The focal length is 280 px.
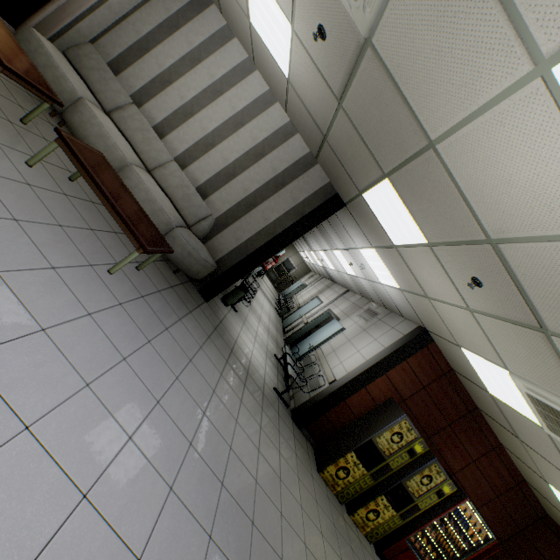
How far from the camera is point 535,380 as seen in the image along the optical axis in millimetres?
3217

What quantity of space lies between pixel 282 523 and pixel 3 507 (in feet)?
9.29

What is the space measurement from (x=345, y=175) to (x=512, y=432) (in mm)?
5336

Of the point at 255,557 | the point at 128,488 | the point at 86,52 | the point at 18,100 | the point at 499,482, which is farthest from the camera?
the point at 499,482

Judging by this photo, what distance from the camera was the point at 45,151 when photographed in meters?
3.02

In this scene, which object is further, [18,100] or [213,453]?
[18,100]

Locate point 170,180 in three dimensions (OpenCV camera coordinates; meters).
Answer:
(-1.99, -1.80, 5.09)

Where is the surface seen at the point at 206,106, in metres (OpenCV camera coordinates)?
(-1.36, -3.21, 5.17)

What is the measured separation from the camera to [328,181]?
17.5 ft

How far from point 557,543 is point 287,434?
605cm

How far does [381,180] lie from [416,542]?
260 inches

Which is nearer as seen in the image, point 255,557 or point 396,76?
point 396,76

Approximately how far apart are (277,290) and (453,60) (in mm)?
22034

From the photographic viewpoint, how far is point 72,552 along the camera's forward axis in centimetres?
138

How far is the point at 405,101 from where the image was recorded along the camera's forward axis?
238 cm

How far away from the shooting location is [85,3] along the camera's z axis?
14.7ft

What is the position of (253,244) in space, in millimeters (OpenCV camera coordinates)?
(-517, -687, 5426)

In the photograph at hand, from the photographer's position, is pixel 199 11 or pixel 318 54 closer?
pixel 318 54

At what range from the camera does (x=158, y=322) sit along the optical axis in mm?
3443

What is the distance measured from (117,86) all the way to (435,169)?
5497mm

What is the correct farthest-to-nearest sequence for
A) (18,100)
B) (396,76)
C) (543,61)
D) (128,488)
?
(18,100) → (396,76) → (128,488) → (543,61)

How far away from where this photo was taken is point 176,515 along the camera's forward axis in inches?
79.4

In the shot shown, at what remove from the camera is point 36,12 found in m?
4.37
